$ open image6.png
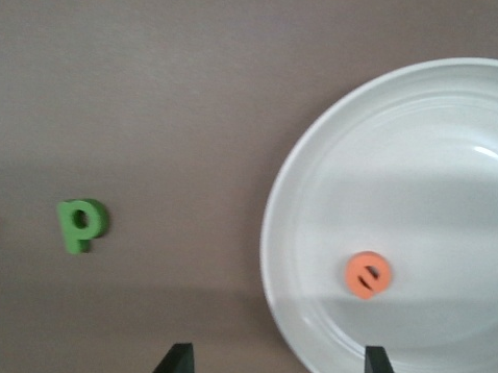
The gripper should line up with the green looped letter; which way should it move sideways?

left

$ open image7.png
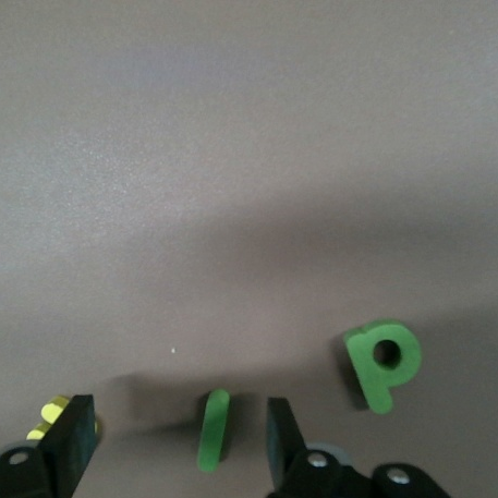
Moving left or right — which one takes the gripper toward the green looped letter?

right

